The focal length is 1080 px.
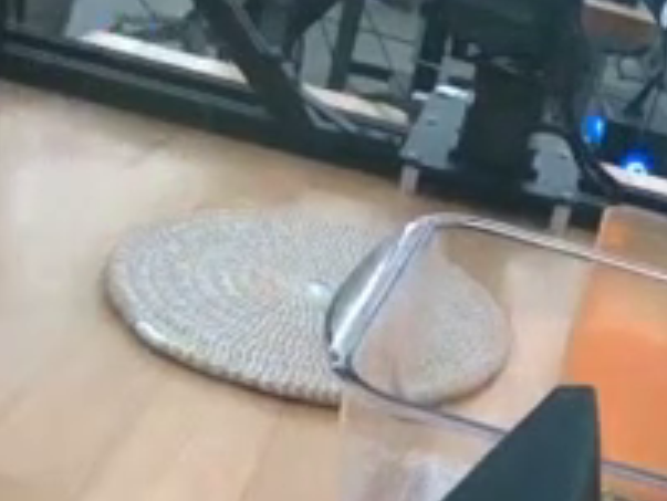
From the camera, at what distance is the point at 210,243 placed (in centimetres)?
56.8

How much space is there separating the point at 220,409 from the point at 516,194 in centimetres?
33.2

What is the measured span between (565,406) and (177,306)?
0.40m

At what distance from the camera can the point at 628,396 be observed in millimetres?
441

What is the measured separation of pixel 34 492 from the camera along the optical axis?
0.37m

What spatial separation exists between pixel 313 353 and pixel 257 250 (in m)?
0.11

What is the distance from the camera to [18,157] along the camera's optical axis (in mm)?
641

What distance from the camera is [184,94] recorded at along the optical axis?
758 millimetres

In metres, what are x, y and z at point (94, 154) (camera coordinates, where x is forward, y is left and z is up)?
(0.670, 0.133, 0.056)

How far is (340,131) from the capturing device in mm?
737

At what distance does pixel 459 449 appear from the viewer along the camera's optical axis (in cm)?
27.4

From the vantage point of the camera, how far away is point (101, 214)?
0.59 metres

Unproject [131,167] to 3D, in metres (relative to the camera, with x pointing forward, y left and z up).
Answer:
(0.660, 0.111, 0.048)

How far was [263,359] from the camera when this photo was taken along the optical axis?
46.5 centimetres

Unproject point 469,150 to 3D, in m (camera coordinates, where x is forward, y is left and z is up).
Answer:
(0.717, -0.093, 0.067)

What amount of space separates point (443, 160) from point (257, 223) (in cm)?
15.7

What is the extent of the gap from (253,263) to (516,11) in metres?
0.23
